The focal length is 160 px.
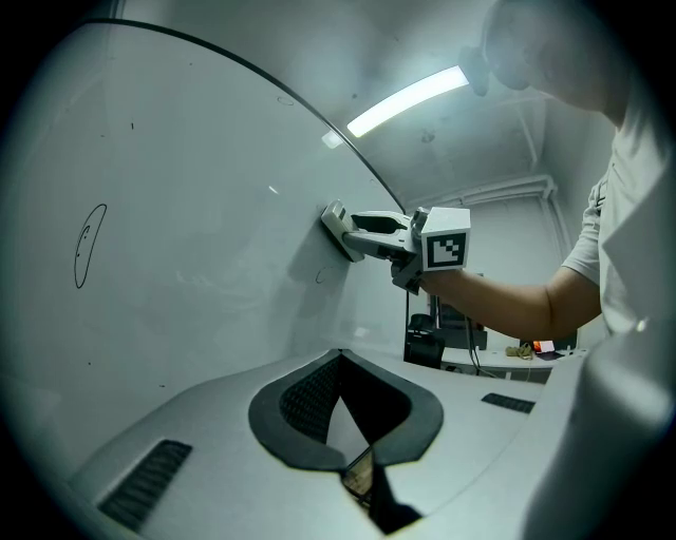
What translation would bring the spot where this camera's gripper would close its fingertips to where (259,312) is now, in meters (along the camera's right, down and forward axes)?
(-0.105, -0.001, 0.071)

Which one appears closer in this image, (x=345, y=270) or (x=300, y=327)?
(x=300, y=327)

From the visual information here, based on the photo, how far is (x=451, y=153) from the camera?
5.224ft

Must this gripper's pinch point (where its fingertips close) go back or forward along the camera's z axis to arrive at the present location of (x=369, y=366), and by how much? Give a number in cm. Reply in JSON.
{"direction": "back", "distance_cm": 2.7}

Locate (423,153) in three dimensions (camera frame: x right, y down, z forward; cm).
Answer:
(115.0, -160.4, 173.5)

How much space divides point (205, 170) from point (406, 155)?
8.239 feet

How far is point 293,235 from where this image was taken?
22.9 cm

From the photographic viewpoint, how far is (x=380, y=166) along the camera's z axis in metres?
2.089

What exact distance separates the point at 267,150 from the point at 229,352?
0.285 metres

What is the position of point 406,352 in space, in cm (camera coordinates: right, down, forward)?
(26.4, 32.3, 55.7)

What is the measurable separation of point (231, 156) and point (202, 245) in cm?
12.6

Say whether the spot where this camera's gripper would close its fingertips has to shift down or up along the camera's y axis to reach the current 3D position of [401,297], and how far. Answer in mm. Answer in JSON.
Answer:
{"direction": "down", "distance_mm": 46}

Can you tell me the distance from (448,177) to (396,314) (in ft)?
8.288

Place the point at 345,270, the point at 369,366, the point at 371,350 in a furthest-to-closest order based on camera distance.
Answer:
1. the point at 371,350
2. the point at 345,270
3. the point at 369,366

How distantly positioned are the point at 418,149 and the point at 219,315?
2.590 m

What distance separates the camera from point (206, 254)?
14.1 cm

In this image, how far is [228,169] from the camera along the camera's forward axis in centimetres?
15.9

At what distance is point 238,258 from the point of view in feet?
0.551

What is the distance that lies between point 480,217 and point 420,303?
64.99 inches

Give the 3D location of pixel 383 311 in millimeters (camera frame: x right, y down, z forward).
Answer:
(127, 116, 431)

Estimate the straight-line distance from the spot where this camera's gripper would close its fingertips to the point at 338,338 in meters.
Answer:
0.187

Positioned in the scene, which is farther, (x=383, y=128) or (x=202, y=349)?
(x=383, y=128)

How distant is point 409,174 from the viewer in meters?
2.078

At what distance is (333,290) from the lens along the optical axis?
0.929 ft

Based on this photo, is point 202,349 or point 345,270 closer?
point 202,349

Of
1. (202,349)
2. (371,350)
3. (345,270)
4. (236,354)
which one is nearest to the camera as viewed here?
(202,349)

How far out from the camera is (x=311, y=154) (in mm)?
269
